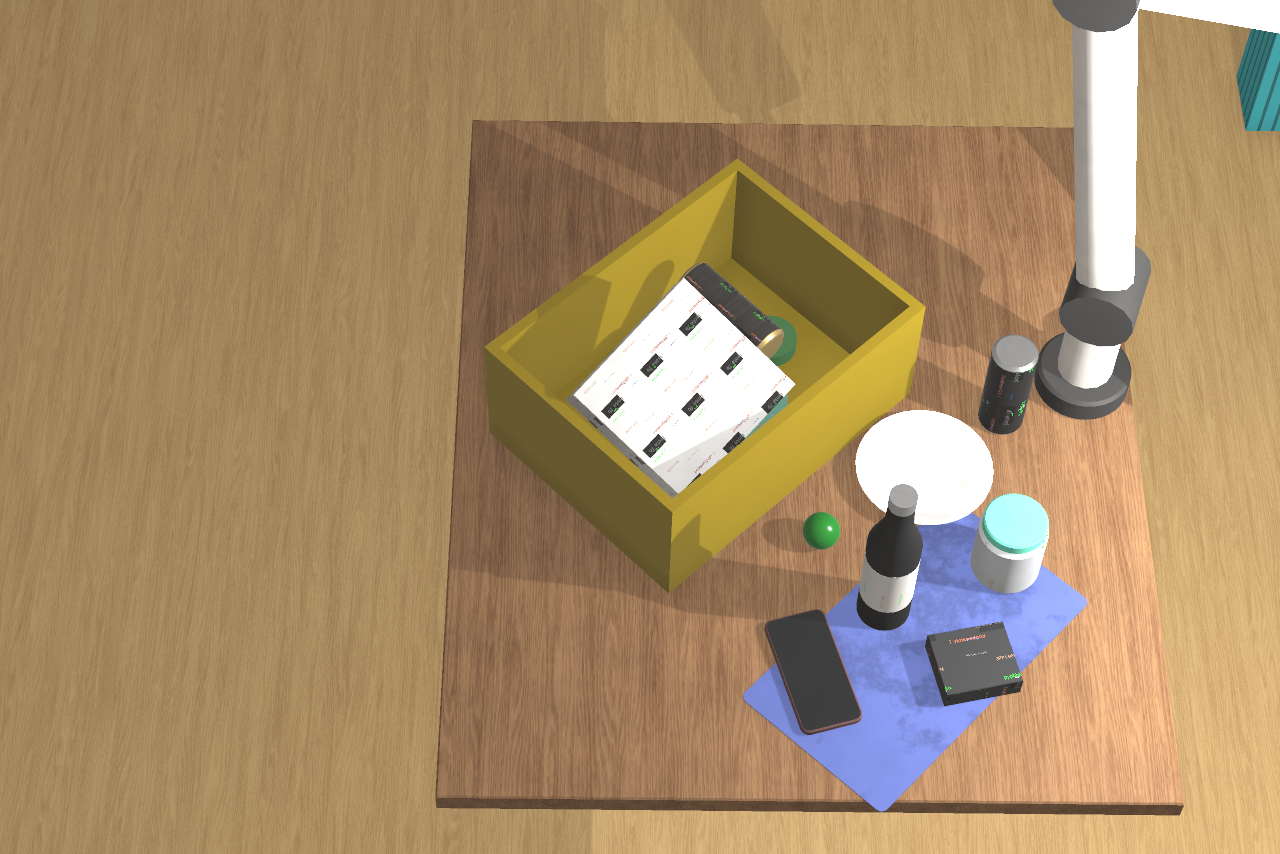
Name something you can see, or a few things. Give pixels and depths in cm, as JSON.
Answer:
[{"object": "plate", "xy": [926, 464], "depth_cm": 292.2}, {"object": "box", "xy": [973, 663], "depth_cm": 275.0}]

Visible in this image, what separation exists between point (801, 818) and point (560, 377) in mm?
1033

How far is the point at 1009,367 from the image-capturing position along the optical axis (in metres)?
2.844

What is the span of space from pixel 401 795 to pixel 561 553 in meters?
0.988

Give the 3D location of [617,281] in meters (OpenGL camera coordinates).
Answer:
(-0.026, 0.168, -2.911)

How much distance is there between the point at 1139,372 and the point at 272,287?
4.774 feet

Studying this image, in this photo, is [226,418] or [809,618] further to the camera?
[226,418]

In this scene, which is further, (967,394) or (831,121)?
(831,121)

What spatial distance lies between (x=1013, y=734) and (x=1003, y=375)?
41.1 centimetres

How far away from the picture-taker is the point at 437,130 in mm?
4443

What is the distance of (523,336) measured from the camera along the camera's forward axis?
282.8 cm

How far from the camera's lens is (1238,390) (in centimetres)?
415.0

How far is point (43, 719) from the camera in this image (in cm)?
377.9

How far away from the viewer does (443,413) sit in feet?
13.459

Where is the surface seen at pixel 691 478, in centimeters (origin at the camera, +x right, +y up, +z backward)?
(5.7, -5.7, -276.3)

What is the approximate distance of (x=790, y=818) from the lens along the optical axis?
3.705 m

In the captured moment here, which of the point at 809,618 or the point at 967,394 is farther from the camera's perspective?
the point at 967,394

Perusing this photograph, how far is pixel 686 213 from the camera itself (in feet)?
9.610
